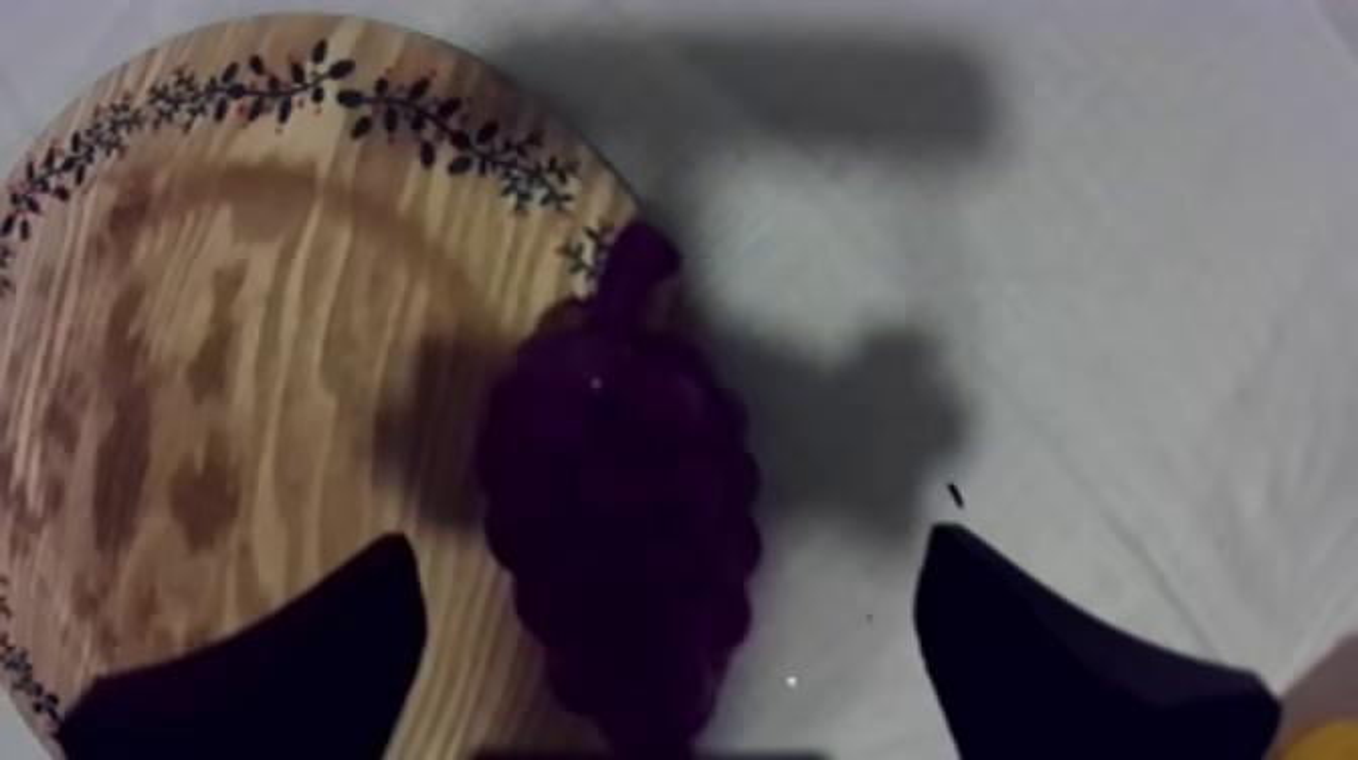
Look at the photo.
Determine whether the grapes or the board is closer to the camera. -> the grapes
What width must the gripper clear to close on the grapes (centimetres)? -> about 6.0 centimeters
